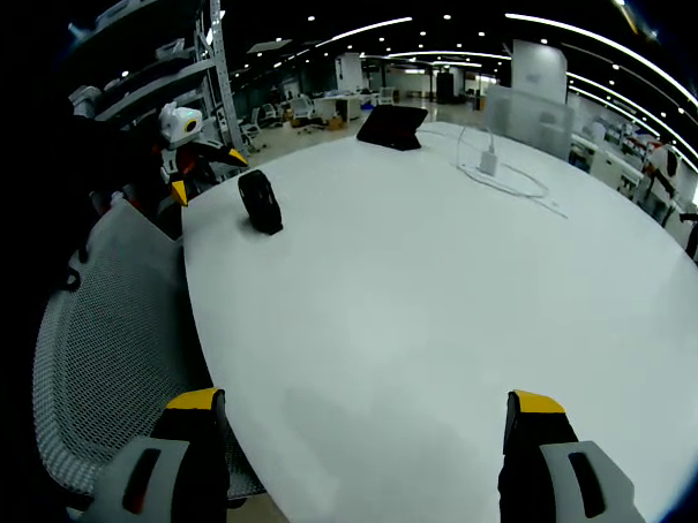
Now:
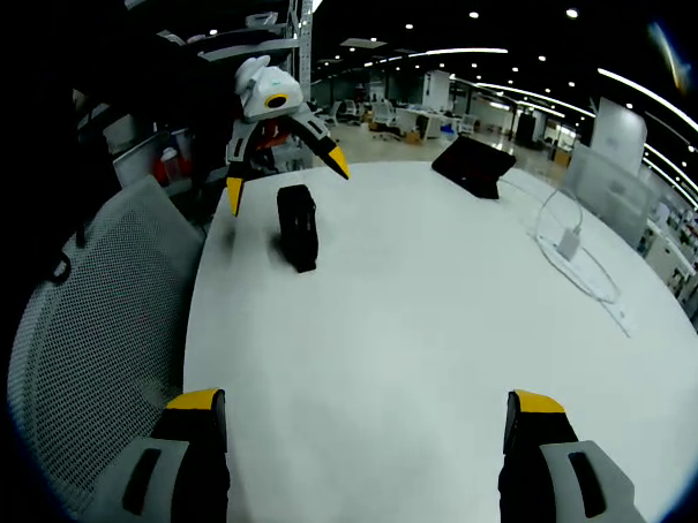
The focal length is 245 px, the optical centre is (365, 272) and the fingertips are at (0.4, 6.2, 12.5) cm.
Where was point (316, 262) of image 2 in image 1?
[282, 223]
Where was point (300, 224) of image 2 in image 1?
[263, 196]
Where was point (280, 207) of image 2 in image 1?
[242, 189]
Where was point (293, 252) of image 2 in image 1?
[261, 220]
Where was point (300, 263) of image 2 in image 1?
[268, 229]
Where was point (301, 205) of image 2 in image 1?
[261, 181]
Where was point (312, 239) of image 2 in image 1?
[274, 208]
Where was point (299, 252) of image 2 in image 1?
[266, 218]
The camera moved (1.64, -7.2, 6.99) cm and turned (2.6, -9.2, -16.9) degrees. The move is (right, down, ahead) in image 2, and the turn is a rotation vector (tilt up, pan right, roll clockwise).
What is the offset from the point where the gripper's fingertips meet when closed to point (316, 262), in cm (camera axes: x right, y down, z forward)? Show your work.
Match in image 1: (282, 223)
Lens distortion: too large to triangulate
Estimated depth ~ 31.1 cm
Right of the camera = (x - centre x) * depth / focal length = (316 - 365) * 31.1 / 245 = -6.2 cm
Down from the camera = (y - centre y) * depth / focal length = (262 - 272) * 31.1 / 245 = -1.3 cm
Offset = (right, down, depth) - fingertips = (-6.2, -1.3, 31.1) - (0.4, 6.2, 12.5) = (-6.6, -7.5, 18.6) cm
Would the fingertips close on that exact spot? no
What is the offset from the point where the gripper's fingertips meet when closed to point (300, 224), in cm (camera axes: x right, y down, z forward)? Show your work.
Match in image 1: (263, 196)
Lens distortion: too large to triangulate
Estimated depth ~ 28.9 cm
Right of the camera ~ -8.0 cm
Down from the camera ~ -5.9 cm
Offset = (right, down, depth) - fingertips = (-8.0, -5.9, 28.9) - (0.4, 6.2, 12.5) = (-8.4, -12.1, 16.4) cm
Would the fingertips close on that exact spot? no
